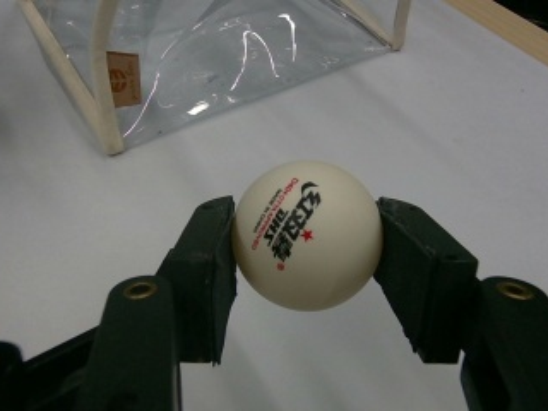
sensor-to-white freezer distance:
no white freezer in view
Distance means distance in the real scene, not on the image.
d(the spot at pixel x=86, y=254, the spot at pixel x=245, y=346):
0.094 m
